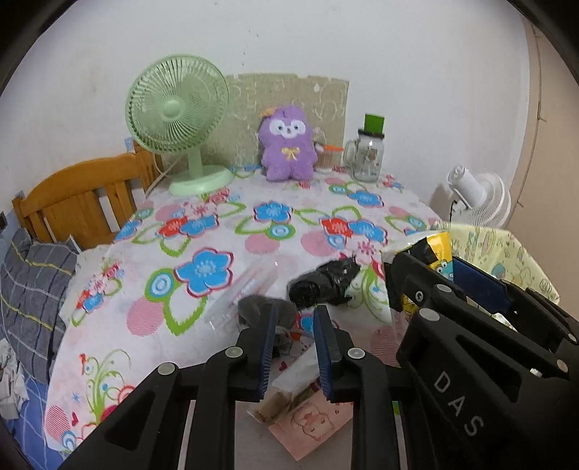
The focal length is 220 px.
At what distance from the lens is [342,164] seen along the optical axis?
2.166 feet

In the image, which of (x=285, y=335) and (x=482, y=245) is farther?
(x=482, y=245)

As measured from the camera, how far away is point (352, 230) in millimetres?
376

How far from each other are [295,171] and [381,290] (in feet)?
1.20

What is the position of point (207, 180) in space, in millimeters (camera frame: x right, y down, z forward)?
(-201, -174, 488)

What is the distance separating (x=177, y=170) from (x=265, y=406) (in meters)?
0.67

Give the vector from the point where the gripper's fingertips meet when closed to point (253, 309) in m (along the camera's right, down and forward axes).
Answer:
(-0.035, 0.018, 0.068)

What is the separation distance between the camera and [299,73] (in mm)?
469

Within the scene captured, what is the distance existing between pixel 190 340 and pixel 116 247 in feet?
0.87

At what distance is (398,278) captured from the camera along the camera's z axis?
118 millimetres

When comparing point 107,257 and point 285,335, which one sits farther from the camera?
point 107,257

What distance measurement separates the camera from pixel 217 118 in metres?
0.37

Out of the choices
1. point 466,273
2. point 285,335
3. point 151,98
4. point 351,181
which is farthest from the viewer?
point 351,181

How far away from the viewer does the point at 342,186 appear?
52.8 centimetres

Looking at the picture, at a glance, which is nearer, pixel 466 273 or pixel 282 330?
pixel 466 273

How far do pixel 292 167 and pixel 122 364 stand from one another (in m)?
0.51

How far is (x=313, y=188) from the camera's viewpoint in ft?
1.66

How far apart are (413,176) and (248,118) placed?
2.012 feet

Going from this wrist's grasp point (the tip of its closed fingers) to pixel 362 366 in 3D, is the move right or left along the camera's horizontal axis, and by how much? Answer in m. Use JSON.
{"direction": "right", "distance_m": 0.025}

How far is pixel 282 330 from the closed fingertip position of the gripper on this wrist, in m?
0.07

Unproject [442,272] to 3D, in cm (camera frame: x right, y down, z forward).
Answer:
(9.8, 1.3, 12.1)

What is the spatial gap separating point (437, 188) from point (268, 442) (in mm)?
985

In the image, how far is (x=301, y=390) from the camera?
16.0cm

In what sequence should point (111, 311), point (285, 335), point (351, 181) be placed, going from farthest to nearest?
point (351, 181), point (111, 311), point (285, 335)

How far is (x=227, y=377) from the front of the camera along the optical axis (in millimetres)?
63

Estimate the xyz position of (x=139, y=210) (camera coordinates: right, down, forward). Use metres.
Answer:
(-0.352, -0.097, 0.422)

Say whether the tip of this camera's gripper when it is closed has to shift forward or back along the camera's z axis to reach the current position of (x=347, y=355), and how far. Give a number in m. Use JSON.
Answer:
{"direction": "back", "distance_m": 0.057}
